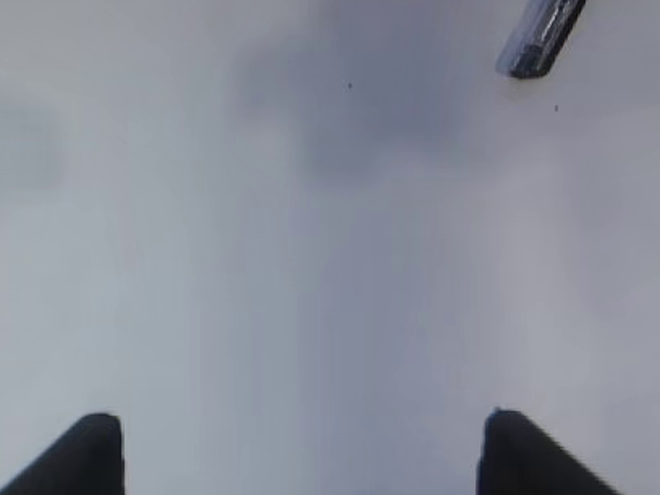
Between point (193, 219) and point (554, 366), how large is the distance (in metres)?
0.147

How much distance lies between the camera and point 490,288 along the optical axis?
0.300m

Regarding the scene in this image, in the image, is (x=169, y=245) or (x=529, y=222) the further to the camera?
(x=529, y=222)

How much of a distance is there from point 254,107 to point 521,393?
0.480 feet

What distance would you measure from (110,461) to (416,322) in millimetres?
197

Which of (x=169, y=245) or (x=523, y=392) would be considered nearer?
(x=169, y=245)

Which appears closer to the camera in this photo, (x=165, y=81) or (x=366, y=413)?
(x=165, y=81)

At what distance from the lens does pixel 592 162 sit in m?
0.303

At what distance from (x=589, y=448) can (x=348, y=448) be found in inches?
3.73

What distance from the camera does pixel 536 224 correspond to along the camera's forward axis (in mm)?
301

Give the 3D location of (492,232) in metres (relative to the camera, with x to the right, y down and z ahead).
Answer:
(0.060, -0.006, 0.298)

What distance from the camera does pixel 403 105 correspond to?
287 mm

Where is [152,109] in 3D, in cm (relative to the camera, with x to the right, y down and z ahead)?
(-6.1, -4.7, 27.1)

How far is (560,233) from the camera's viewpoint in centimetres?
30.3

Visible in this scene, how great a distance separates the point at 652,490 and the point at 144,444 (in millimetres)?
197

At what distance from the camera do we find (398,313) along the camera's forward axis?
0.293 meters

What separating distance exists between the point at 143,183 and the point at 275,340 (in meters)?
0.073

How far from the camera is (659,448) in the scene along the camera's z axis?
31.9 cm

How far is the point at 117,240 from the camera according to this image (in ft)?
0.892

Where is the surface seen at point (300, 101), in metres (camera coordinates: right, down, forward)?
(-0.011, -0.051, 0.280)

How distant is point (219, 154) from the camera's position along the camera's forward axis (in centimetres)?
27.6
